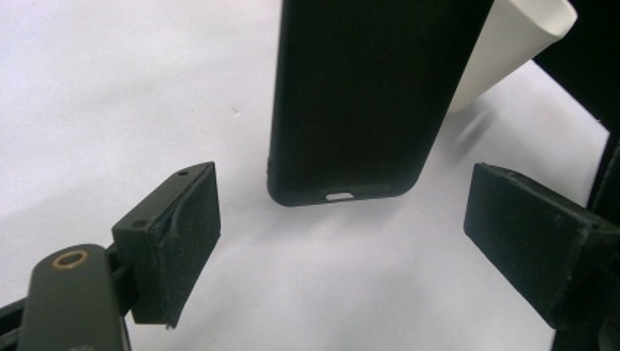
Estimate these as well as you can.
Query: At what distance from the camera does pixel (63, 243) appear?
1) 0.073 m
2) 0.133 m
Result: 2) 0.133 m
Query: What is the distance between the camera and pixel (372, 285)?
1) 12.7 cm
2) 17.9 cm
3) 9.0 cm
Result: 2) 17.9 cm
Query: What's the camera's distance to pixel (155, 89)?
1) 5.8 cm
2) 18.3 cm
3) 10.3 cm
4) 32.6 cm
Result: 2) 18.3 cm
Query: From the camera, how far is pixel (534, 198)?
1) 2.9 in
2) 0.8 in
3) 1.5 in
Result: 1) 2.9 in
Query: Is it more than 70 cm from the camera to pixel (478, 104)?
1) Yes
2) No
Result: 2) No
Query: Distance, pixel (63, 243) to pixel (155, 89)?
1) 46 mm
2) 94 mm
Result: 2) 94 mm
